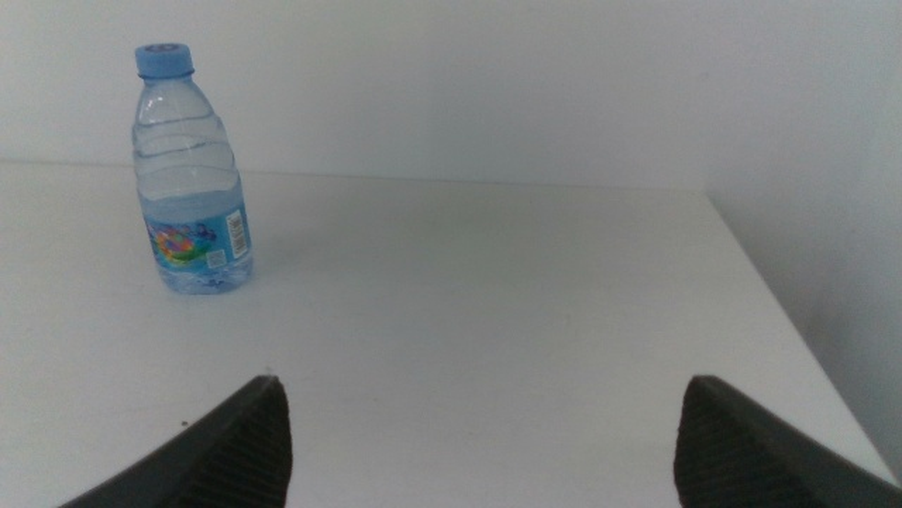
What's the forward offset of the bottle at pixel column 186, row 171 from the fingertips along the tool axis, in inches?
11.6 in
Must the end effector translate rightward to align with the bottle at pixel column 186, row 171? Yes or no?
no
